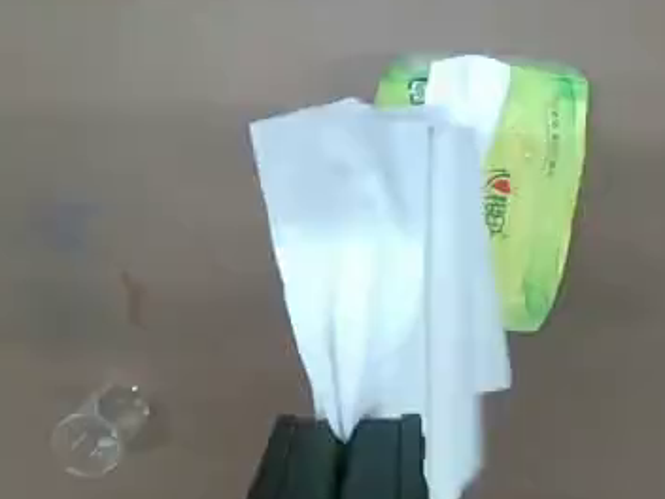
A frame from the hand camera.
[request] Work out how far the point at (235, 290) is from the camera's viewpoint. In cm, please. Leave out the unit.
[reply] 44.6
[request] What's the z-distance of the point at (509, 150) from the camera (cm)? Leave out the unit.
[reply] 35.0
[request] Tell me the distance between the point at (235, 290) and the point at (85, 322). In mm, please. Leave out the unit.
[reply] 97
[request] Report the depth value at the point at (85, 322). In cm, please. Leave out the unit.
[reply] 46.4
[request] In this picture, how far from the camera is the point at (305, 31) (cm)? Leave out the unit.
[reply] 40.7
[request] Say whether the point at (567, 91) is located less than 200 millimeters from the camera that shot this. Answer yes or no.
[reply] No.
